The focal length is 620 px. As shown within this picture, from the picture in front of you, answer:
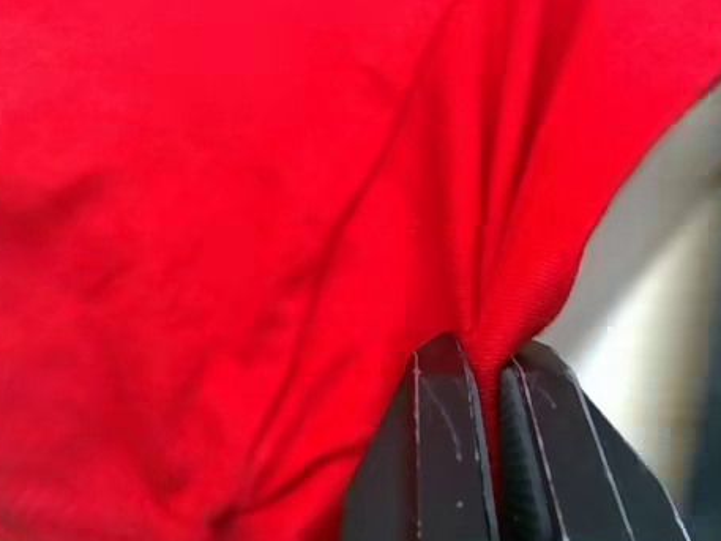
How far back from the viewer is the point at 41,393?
0.352 feet

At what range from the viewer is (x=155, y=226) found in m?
0.121

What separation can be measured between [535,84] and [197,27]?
0.247 ft

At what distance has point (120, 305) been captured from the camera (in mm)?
115

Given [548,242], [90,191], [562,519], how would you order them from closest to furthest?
[562,519], [548,242], [90,191]

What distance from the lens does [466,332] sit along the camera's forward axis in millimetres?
86

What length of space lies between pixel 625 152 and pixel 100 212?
0.309 ft

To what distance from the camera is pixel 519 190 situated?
0.096 metres

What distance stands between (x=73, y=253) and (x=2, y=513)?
0.046 meters

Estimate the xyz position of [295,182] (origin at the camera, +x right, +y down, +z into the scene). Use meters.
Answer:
(-0.013, -0.018, 0.128)

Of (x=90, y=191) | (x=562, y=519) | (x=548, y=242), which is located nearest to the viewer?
(x=562, y=519)

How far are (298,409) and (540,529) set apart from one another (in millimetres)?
53

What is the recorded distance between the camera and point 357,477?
65mm

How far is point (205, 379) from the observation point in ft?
0.355

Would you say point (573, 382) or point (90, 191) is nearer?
point (573, 382)

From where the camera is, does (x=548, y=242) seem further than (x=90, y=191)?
No

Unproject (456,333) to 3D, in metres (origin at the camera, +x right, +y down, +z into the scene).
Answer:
(0.014, 0.009, 0.089)

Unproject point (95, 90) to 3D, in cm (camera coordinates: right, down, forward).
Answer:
(-5.4, -3.7, 13.2)

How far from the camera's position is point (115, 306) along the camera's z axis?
0.376 feet

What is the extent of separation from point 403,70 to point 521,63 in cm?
3.3

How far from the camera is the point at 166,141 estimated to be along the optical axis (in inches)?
5.07
